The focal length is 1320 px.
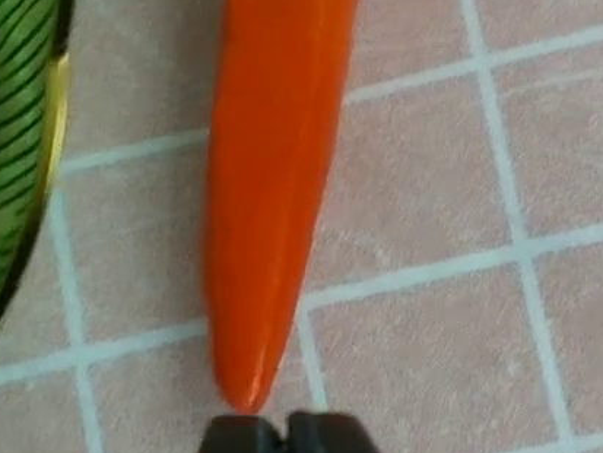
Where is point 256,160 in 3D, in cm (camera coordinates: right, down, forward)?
(-0.7, -1.1, 21.3)

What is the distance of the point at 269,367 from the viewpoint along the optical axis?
21.6 centimetres

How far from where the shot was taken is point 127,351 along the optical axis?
9.09 inches

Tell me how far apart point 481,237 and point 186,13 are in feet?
0.210

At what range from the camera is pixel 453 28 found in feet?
0.710

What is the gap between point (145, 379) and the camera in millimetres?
231

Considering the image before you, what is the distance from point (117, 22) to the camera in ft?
0.756

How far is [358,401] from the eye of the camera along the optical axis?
22.3 centimetres

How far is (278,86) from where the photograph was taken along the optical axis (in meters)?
0.212

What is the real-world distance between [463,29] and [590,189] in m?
0.033

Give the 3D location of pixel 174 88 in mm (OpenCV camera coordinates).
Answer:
(-22, -24, 230)

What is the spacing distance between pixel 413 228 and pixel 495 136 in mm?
20

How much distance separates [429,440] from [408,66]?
2.43 inches

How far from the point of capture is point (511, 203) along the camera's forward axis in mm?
217

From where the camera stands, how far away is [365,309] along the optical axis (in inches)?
8.76

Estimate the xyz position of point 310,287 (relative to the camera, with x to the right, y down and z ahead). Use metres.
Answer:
(0.001, 0.010, 0.224)

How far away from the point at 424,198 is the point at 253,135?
30mm
